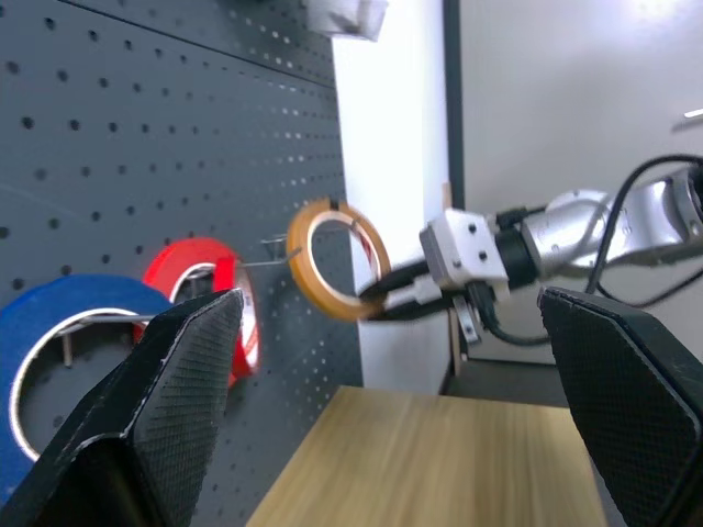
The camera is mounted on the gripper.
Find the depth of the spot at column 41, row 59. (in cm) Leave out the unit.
20.9
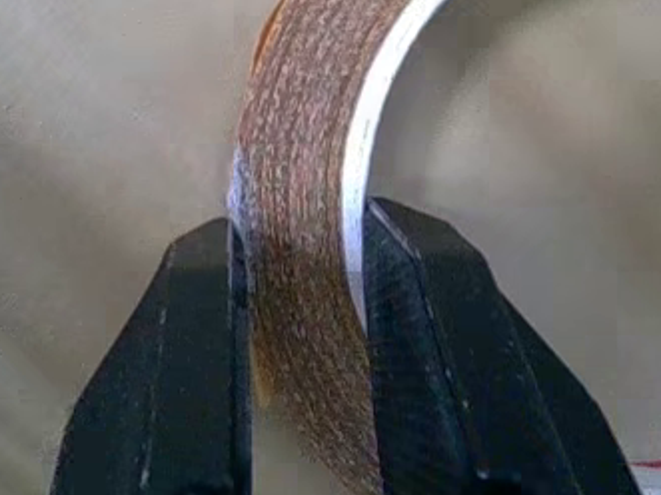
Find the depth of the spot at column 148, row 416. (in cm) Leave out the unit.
6.6
